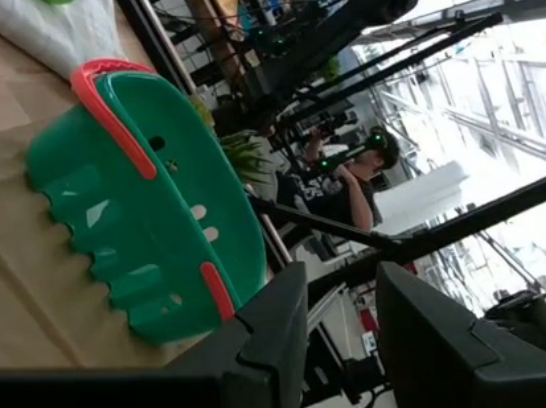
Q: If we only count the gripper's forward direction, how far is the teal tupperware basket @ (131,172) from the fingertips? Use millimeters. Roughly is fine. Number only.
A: 170
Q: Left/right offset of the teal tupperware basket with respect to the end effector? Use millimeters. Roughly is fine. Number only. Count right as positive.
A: -125
